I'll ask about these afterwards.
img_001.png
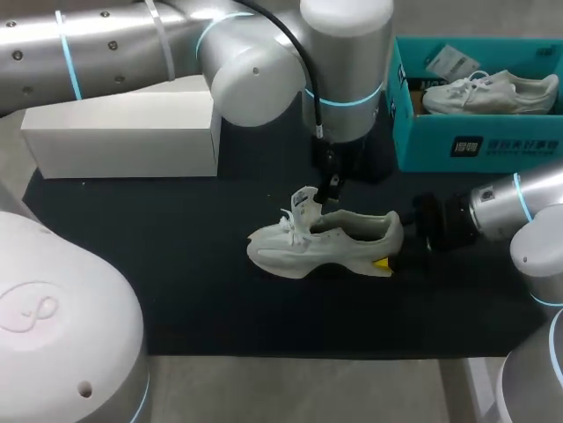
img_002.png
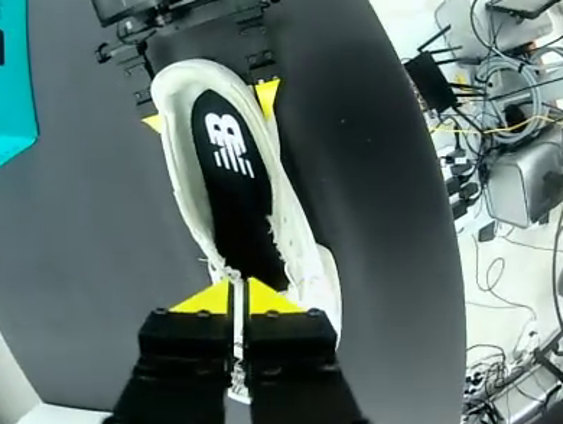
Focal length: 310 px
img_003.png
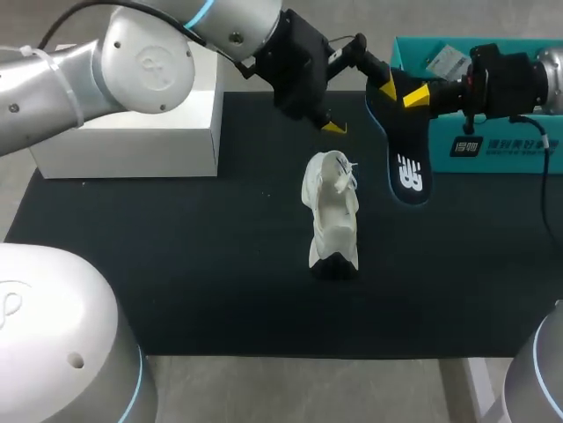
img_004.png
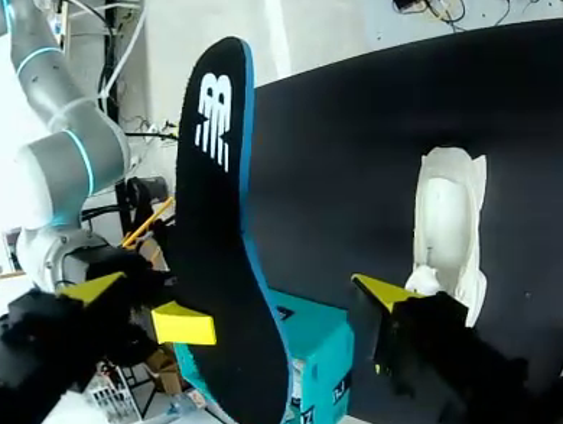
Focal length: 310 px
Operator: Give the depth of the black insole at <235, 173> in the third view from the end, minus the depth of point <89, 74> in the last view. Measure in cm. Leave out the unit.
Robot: -219.9
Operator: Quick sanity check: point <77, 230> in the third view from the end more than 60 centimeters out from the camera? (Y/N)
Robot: N.
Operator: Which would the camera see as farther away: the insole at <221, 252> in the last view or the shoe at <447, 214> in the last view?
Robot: shoe
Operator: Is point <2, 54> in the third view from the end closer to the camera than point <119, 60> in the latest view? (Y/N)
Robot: Y.
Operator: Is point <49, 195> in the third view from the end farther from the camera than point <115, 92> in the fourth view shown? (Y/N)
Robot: N.
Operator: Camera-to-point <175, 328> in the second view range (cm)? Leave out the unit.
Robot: 8.6
